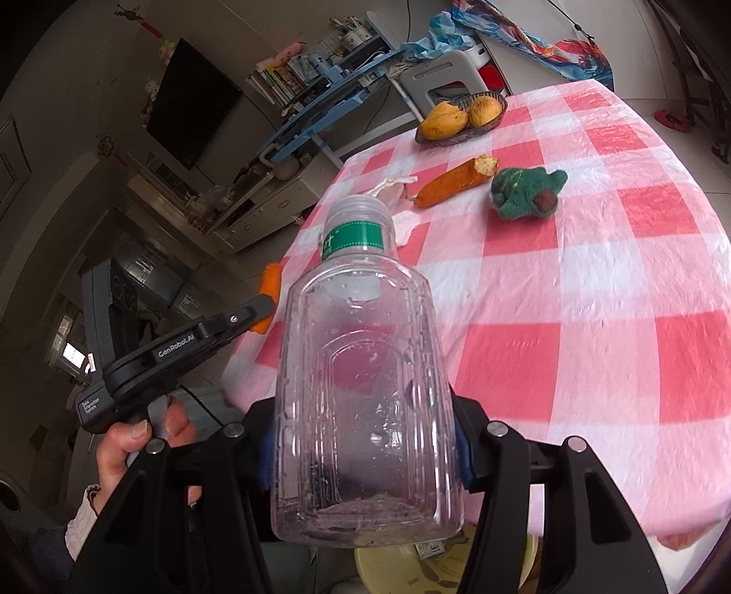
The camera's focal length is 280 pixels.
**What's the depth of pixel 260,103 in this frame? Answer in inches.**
Its depth is about 54.3 inches.

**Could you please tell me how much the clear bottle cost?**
Sorry, I can't tell its price.

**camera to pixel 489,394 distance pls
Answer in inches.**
It's about 5.0 inches away.

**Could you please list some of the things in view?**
A bottle, checkered tablecloth, green toy, basket, books, blue shelf and hand

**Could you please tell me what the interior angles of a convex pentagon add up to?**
The interior angles of a convex pentagon add up to 540 degrees.

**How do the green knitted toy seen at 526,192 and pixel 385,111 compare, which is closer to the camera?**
The green knitted toy seen at 526,192 is the nearer one.

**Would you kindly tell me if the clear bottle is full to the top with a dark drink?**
No, the bottle looks practically empty.

